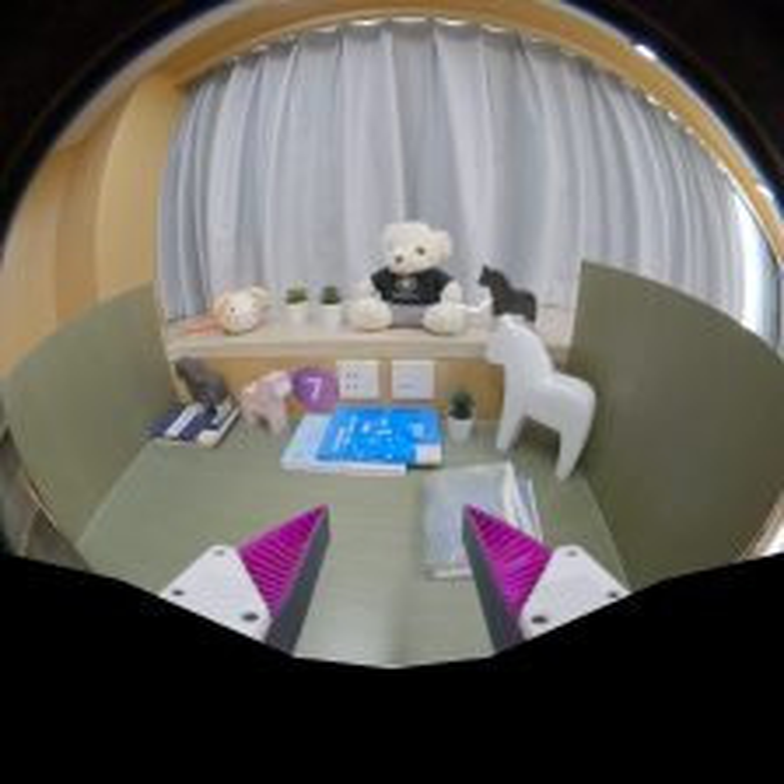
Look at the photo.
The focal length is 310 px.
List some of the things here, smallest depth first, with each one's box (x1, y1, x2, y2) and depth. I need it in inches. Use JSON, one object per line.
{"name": "striped folded cloth", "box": [424, 462, 542, 578], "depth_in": 17.9}
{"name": "white horse figurine", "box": [486, 315, 595, 480], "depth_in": 18.3}
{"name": "blue book", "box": [315, 410, 441, 466], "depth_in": 24.5}
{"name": "small potted plant", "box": [448, 385, 476, 441], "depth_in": 24.5}
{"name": "black horse figurine", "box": [476, 266, 539, 322], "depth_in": 24.8}
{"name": "pink elephant figurine", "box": [242, 371, 290, 434], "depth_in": 25.1}
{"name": "black horse figurine", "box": [175, 357, 228, 406], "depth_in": 25.1}
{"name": "plush toy", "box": [350, 220, 466, 336], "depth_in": 25.4}
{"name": "dark blue book", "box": [150, 402, 238, 448], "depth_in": 25.5}
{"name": "white wall socket", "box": [392, 360, 434, 399], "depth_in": 25.9}
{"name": "white wall socket", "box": [336, 360, 378, 399], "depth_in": 26.4}
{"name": "plush toy", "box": [182, 287, 266, 332], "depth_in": 26.7}
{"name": "small potted plant", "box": [318, 284, 343, 329], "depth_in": 27.1}
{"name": "purple round sign", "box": [290, 368, 340, 410], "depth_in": 27.4}
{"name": "small potted plant", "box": [284, 287, 308, 326], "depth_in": 29.1}

